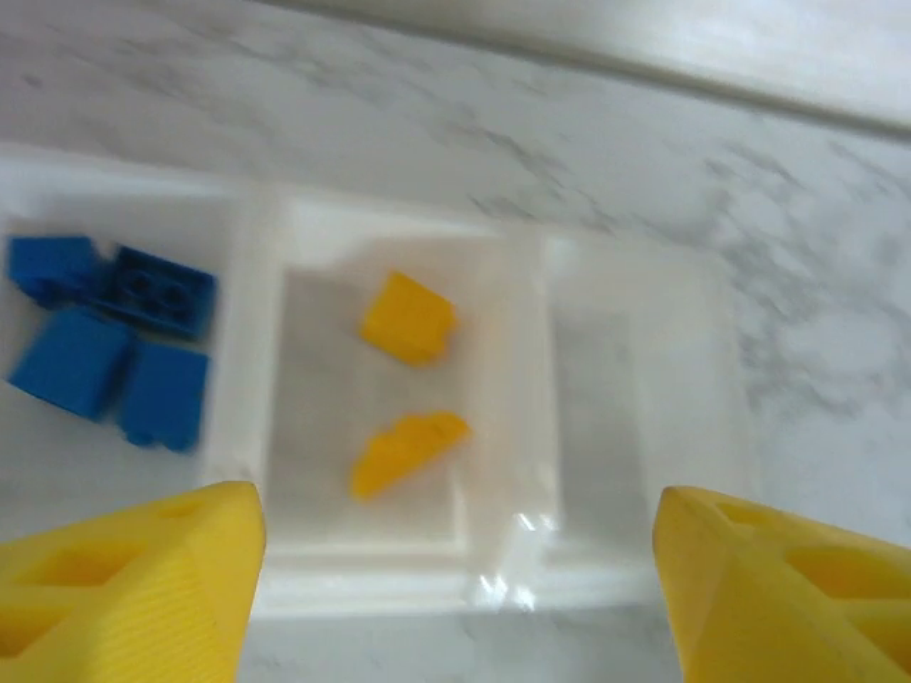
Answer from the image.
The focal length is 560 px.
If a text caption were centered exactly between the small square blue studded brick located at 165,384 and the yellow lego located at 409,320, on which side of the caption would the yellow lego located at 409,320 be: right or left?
right
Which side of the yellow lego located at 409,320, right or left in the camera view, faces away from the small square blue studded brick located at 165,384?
right
